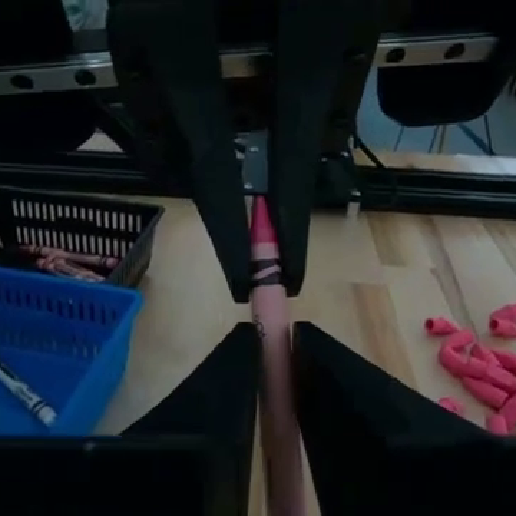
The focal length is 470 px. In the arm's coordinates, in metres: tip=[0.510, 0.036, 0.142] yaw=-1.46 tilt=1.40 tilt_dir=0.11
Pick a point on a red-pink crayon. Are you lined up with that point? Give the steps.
Red-pink crayon: pixel (280, 432)
Where the gripper would land, going straight down: (278, 338)
Offset right in the picture: about 0.000 m
Offset up in the picture: about -0.019 m
Picture right, in the arm's axes = (cos(yaw), sin(yaw)) = (cos(-1.46), sin(-1.46)) = (0.111, -0.994)
Picture up, in the arm's axes = (-sin(yaw), cos(yaw)) = (0.994, 0.111)
Move = offset right * picture right + offset up * picture up = 0.000 * (0.111, -0.994) + (-0.019) * (0.994, 0.111) = (-0.019, -0.002) m
Target = tip + move = (0.510, 0.036) + (-0.019, -0.002) = (0.491, 0.034) m
Length of the move = sqrt((-0.019)^2 + (-0.002)^2) = 0.019 m
Lined up (within 0.02 m)? 0.019 < 0.02, so yes
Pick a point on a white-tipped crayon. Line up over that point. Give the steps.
White-tipped crayon: pixel (19, 387)
Where the gripper would land, going straight down: (278, 338)
Offset right in the picture: about -0.129 m
Offset up in the picture: about 0.107 m (measured in the arm's xy plane; from this camera angle, the point appears below the landing spot)
Picture right, in the arm's axes = (cos(yaw), sin(yaw)) = (cos(-1.46), sin(-1.46)) = (0.111, -0.994)
Picture up, in the arm's axes = (-sin(yaw), cos(yaw)) = (0.994, 0.111)
Move = offset right * picture right + offset up * picture up = -0.129 * (0.111, -0.994) + 0.107 * (0.994, 0.111) = (0.092, 0.140) m
Target = tip + move = (0.510, 0.036) + (0.092, 0.140) = (0.602, 0.176) m
Length of the move = sqrt(0.092^2 + 0.140^2) = 0.168 m
Lined up before the move (within 0.02 m)? 0.168 >= 0.02, so no
